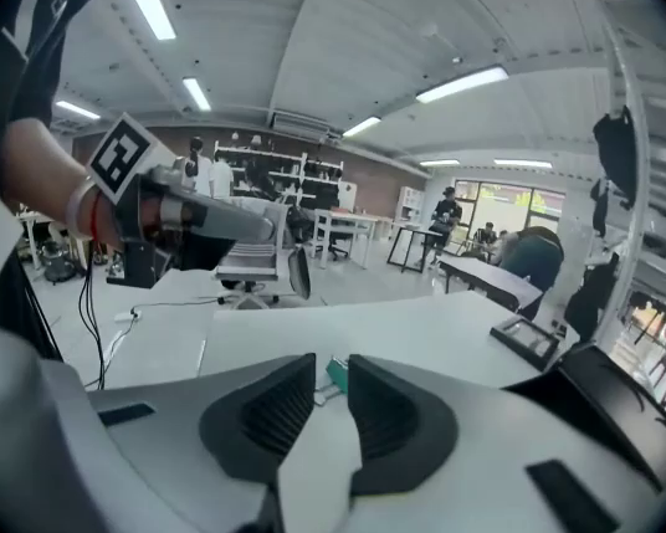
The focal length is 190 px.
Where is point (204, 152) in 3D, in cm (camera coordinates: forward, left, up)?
(356.2, 312.3, 277.0)

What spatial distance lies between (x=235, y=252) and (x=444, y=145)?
5.08m

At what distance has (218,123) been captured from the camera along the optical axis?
3395mm

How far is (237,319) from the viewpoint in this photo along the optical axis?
22.8cm

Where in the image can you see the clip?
(337, 374)

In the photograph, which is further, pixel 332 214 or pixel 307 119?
pixel 307 119

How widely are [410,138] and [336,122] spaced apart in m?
1.86

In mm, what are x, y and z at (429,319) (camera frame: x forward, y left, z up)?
(295, -165, -92)

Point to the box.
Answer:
[626, 409]

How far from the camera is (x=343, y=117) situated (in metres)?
3.40

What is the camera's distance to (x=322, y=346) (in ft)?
0.70

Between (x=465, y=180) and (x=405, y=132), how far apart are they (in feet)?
8.13

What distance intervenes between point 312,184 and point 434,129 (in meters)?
3.03

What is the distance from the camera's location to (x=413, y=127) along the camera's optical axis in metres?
3.31

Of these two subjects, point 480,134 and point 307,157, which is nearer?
point 480,134

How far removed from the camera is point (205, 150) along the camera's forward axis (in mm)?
3562

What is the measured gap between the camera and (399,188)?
508.2 centimetres

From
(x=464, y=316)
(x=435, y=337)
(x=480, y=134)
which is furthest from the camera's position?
(x=480, y=134)

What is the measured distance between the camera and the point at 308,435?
11.7 centimetres
